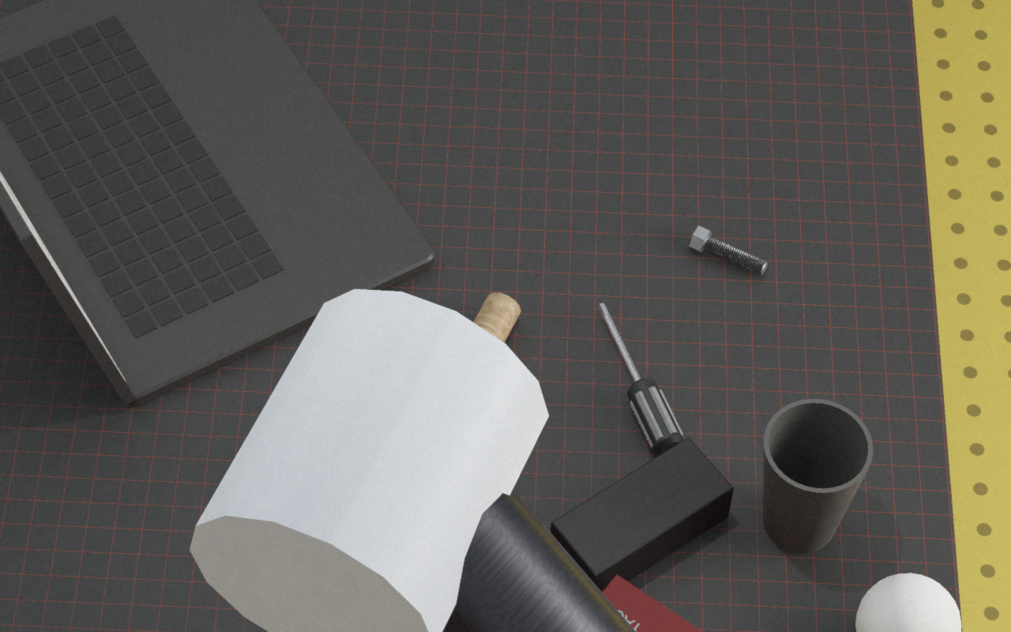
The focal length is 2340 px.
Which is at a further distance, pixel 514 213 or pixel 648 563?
pixel 514 213

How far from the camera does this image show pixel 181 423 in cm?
152.9

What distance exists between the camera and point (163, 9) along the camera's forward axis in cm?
171.4

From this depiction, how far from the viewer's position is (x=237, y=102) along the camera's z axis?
1.67 m

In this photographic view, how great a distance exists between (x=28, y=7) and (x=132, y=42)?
0.09 meters

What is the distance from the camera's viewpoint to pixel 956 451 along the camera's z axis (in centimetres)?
226.1

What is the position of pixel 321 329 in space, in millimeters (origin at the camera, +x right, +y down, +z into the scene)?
(-73, 5, 929)

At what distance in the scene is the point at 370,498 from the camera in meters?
0.87

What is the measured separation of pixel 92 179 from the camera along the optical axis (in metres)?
1.62

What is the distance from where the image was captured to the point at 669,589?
146.6cm

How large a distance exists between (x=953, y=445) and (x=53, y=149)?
3.307 ft

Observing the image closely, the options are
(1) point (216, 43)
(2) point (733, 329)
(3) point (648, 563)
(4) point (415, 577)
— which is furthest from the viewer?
(1) point (216, 43)

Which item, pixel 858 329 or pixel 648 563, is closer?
pixel 648 563

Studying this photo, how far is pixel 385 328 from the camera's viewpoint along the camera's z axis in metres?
0.91

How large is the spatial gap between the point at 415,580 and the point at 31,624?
63.8 cm

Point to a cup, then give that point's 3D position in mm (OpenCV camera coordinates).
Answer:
(812, 460), at (194, 91, 1478)

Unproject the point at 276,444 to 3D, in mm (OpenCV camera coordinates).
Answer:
(-87, 49, 887)

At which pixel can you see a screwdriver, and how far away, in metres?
(647,400), 1.521 metres

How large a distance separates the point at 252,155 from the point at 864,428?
0.48 m
